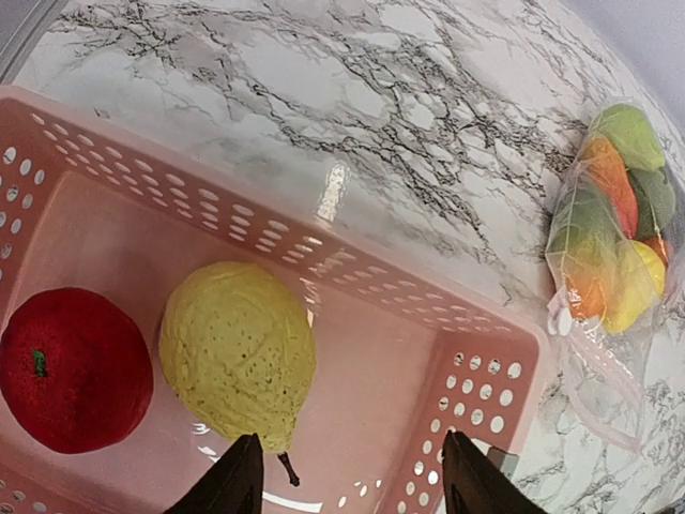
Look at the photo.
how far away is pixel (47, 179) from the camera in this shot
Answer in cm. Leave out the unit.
14.9

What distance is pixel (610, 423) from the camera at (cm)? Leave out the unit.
30.3

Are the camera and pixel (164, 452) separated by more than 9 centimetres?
yes

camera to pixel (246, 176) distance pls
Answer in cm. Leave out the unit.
20.4

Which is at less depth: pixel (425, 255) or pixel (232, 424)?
pixel (232, 424)

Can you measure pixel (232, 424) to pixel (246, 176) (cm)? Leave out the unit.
13.8

